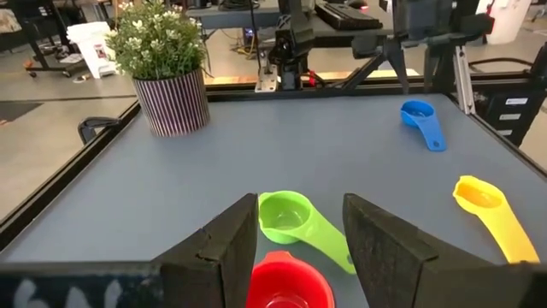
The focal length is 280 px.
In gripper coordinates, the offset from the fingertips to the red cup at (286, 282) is 0.1 cm left, 13.3 cm down and 9.6 cm forward.
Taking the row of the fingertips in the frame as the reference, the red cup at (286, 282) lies below it.
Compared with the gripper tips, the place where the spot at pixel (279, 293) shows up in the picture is lower.
